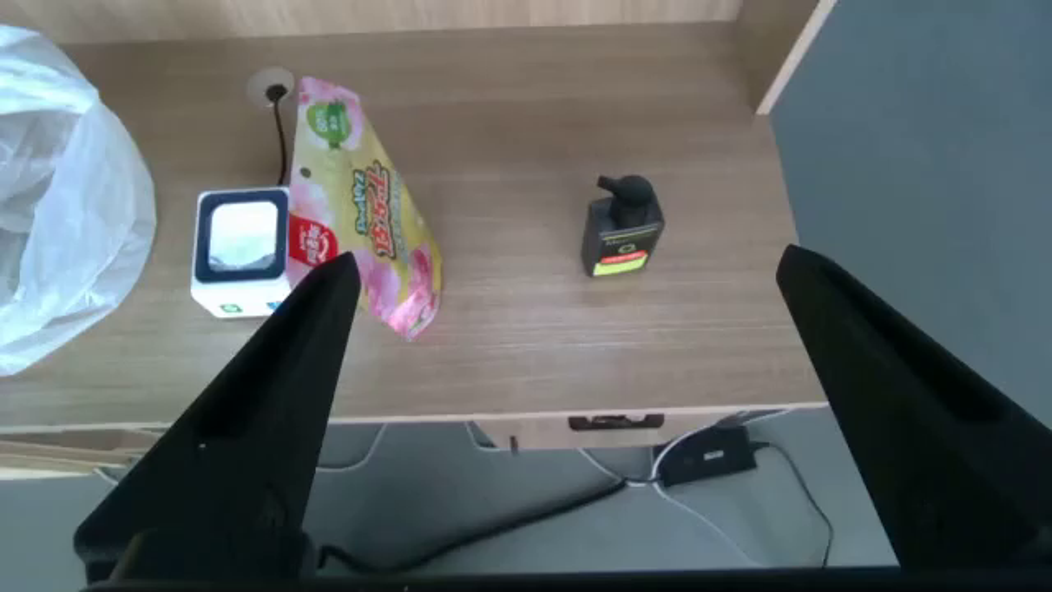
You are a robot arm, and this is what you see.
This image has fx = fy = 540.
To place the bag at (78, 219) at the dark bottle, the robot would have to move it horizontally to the right in the image.
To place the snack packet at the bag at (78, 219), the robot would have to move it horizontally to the left in the image.
